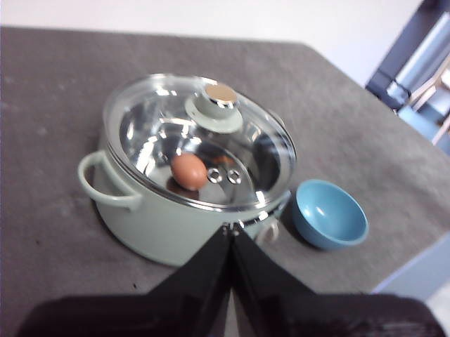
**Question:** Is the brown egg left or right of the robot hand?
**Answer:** left

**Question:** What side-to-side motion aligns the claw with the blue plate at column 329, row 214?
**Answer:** right by 16.4 centimetres

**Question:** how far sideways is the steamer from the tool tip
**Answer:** left by 6.8 centimetres

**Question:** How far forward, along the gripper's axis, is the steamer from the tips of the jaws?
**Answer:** roughly 16.8 centimetres

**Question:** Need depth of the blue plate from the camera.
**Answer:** roughly 52.8 centimetres

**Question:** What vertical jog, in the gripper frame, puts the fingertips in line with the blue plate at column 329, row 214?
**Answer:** down by 18.4 centimetres

